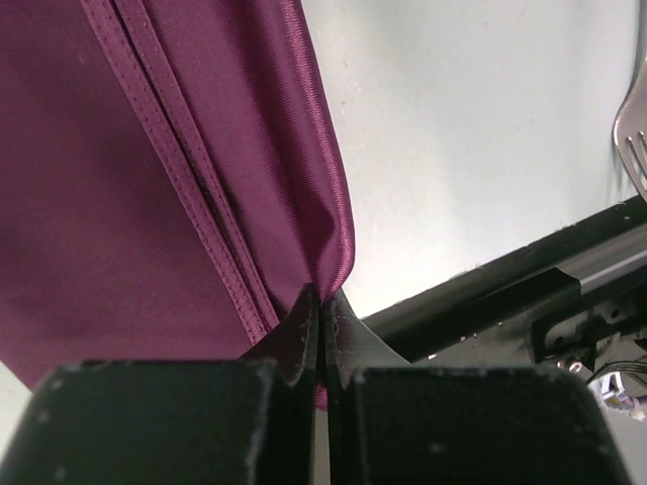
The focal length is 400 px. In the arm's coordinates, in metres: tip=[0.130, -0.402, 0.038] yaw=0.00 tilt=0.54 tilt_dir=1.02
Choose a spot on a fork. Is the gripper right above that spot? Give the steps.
Fork: at (630, 126)
Spot straight below the gripper: (306, 262)
Offset right in the image ≈ 0.161 m
Offset up in the image ≈ 0.048 m
Image right, in the arm's axes = (cos(yaw), sin(yaw)) = (cos(0.00), sin(0.00)) = (1.000, 0.000)
Image up, in the arm's axes = (-sin(yaw), cos(yaw)) = (0.000, 1.000)
Move = offset right · image right + offset up · image up = 0.161 · (1.000, 0.000) + 0.048 · (0.000, 1.000) = (0.161, 0.048) m
Goal = tip + move = (0.130, -0.402) + (0.161, 0.048) = (0.291, -0.354) m
Distance to move = √(0.161² + 0.048²) = 0.168 m
Lined up (within 0.02 m)? 0.168 ≥ 0.02, so no
